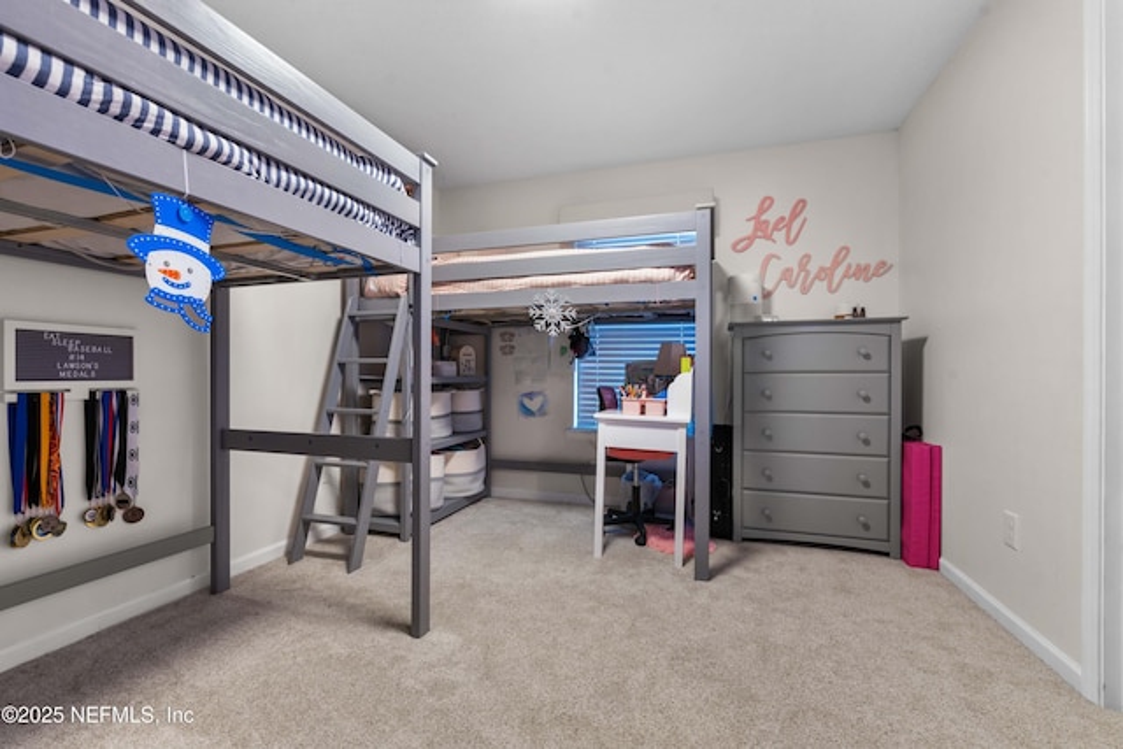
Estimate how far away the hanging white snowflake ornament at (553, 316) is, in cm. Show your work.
Edge pixels: (528, 313), (577, 313)
Physical size ≈ 25.3 cm
Apparent size = 577 - 528 = 49 px
Focal length ≈ 510 px
Distance = focal length * physical size / apparent size = 510 * 25.3 / 49 = 263.3 cm
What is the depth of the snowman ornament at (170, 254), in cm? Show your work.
Edge pixels: (186, 200), (187, 325)
Physical size ≈ 25.9 cm
Apparent size = sqrt((187 - 186)^2 + (325 - 200)^2) = 125 px
Distance = focal length * physical size / apparent size = 510 * 25.9 / 125 = 105.7 cm
